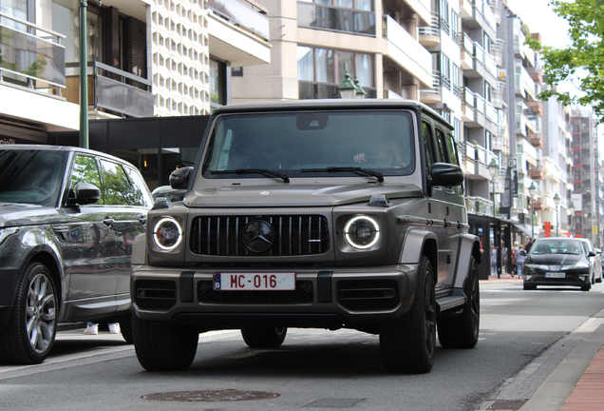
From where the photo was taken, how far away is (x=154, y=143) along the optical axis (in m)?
24.9

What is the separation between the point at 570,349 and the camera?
1038 cm

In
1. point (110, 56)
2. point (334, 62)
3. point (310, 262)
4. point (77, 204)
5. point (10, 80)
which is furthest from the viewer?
point (334, 62)

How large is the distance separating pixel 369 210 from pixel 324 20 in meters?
33.7

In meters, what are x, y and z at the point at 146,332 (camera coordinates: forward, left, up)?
(7.70, 1.15, -0.94)

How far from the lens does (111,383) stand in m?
7.39

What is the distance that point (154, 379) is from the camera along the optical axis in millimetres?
7570

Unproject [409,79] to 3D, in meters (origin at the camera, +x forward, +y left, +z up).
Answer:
(48.41, -5.00, 5.84)

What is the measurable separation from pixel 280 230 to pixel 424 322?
4.08ft

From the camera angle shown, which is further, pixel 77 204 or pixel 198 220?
pixel 77 204

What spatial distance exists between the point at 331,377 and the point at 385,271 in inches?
42.4

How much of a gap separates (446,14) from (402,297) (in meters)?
51.3

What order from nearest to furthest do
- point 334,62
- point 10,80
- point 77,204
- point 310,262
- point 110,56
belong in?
point 310,262, point 77,204, point 10,80, point 110,56, point 334,62

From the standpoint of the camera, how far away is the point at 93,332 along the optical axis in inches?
485

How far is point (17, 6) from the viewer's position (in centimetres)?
2302

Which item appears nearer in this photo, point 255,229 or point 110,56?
point 255,229

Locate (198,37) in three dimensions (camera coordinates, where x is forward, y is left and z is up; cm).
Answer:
(2992, 298, 481)

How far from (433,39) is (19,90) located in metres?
34.0

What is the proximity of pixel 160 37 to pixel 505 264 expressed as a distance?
4249cm

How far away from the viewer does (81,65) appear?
19.7 metres

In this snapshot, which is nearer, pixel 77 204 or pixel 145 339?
pixel 145 339

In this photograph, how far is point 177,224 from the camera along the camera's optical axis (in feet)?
24.5

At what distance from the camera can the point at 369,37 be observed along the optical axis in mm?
41688
